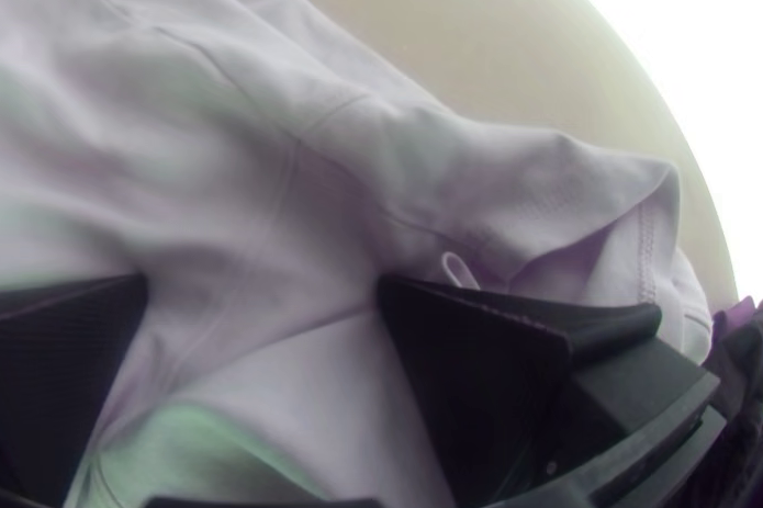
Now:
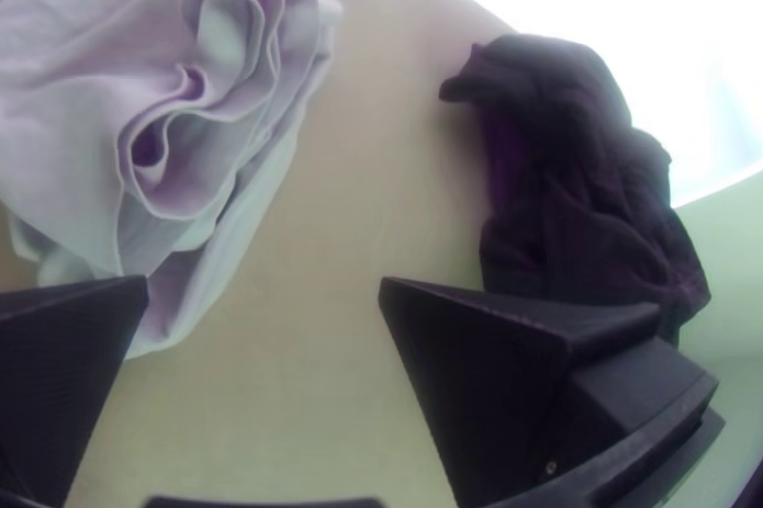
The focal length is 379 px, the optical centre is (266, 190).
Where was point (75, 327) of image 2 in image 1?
on the gripper
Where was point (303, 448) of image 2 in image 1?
out of view
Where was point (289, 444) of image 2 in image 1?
out of view
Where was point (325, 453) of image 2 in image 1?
out of view
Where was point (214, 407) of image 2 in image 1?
out of view
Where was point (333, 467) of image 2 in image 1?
out of view
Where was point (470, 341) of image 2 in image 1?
on the gripper
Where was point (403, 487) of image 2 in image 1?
out of view
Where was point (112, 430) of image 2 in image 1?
out of view
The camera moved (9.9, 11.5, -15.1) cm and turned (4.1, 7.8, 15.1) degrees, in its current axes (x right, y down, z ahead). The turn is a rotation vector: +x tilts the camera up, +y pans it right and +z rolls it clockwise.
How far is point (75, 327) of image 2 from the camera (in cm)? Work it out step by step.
Same point in image 1: it moves with the camera, so can't triangulate
Depth ≈ 6.7 cm
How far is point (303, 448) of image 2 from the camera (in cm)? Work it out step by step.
Same point in image 1: out of view, so can't triangulate
Depth ≈ 19.0 cm
